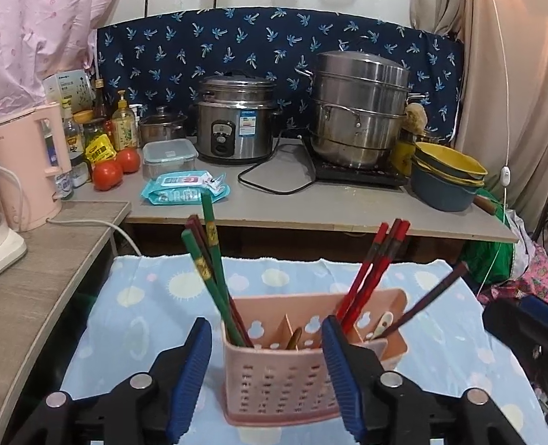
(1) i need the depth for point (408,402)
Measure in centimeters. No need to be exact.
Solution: Its depth is about 6 cm.
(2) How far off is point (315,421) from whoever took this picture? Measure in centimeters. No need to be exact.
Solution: About 28 cm.
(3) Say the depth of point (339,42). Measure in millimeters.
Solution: The depth is 942 mm.
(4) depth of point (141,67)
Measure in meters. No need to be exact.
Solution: Depth: 0.97 m.
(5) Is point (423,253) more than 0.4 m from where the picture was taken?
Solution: Yes
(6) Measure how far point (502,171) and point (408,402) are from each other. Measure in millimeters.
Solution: 969 mm or so.
